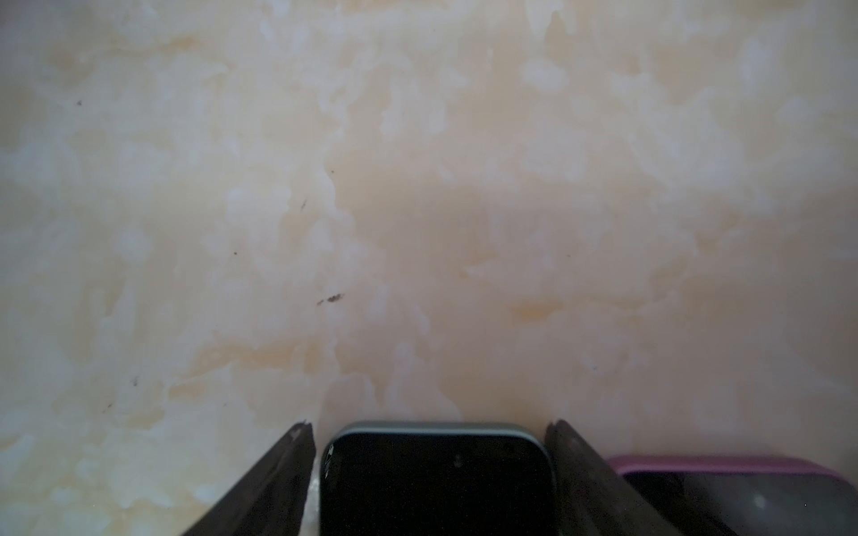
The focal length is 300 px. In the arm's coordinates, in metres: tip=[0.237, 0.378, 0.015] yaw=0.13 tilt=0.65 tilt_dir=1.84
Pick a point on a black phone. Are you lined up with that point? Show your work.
Black phone: at (436, 479)
Spot straight below the gripper: (423, 440)
Error right in the picture ≈ 0.005 m
Error up in the picture ≈ -0.011 m
Picture right, in the arm's axes = (cos(yaw), sin(yaw)) = (cos(0.13), sin(0.13)) = (0.992, 0.130)
Picture up, in the arm's axes = (-sin(yaw), cos(yaw)) = (-0.130, 0.992)
Move = error right × picture right + error up × picture up = 0.005 × (0.992, 0.130) + (-0.011) × (-0.130, 0.992) = (0.006, -0.010) m
New position = tip + move = (0.237, 0.378) + (0.006, -0.010) = (0.243, 0.368) m
Distance to move = √(0.006² + (-0.010)²) = 0.012 m
Lined up (within 0.02 m)? 0.012 < 0.02, so yes
